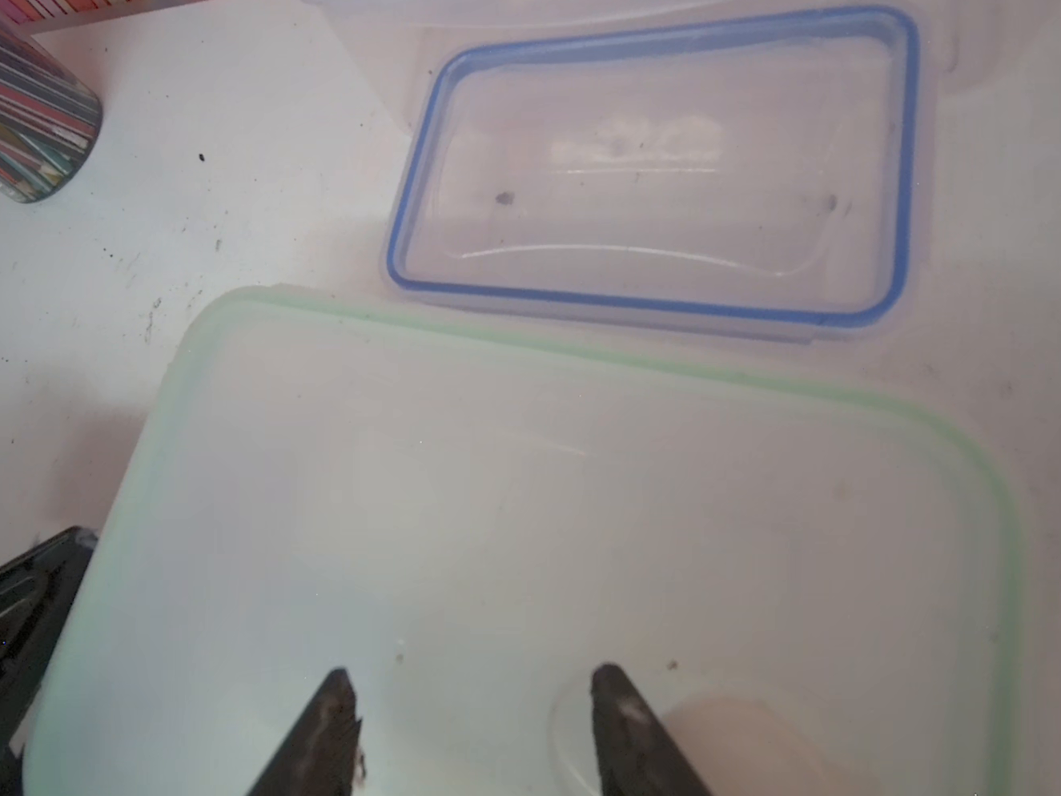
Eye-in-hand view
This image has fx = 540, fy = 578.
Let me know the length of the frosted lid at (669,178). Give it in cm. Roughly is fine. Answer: 19 cm
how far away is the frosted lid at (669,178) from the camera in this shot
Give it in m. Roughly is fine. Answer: 0.20 m
